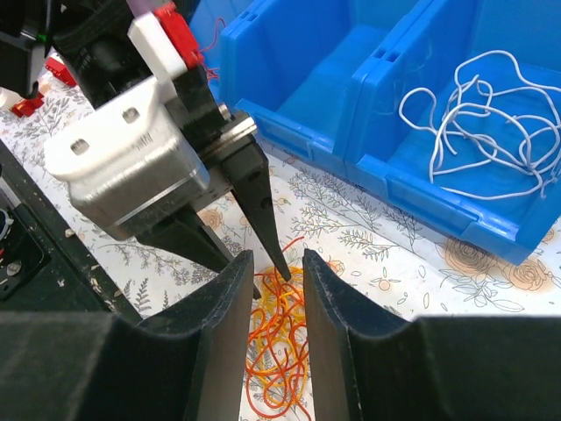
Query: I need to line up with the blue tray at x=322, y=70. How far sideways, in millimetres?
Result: Should be 52 millimetres right.
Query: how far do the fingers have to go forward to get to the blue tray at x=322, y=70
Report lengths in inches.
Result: Roughly 13.2 inches ahead of the tips.
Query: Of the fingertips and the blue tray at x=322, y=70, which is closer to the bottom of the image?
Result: The fingertips are closer to the bottom edge than the blue tray at x=322, y=70.
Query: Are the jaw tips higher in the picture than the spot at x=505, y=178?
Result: No.
